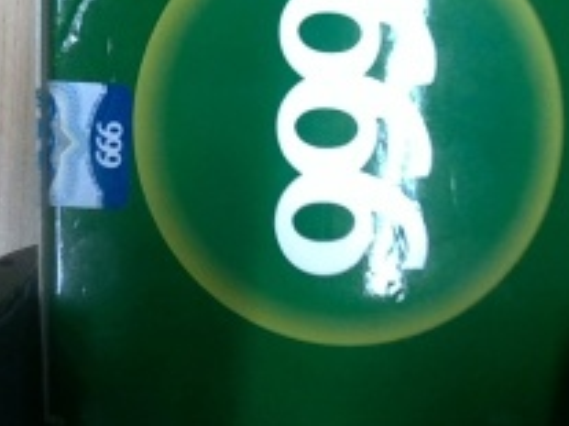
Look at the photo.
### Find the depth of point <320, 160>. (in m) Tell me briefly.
Close to 0.067 metres.

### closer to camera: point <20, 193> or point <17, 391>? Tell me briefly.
Point <17, 391>, it seems.

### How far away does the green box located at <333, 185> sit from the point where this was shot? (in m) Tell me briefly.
Around 0.068 metres.

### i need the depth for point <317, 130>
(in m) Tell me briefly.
0.067 metres, roughly.

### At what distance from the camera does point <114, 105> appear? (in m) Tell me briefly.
Around 0.066 metres.

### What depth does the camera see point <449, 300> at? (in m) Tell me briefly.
The depth is 0.083 metres.

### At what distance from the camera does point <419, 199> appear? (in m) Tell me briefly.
It's 0.080 metres away.

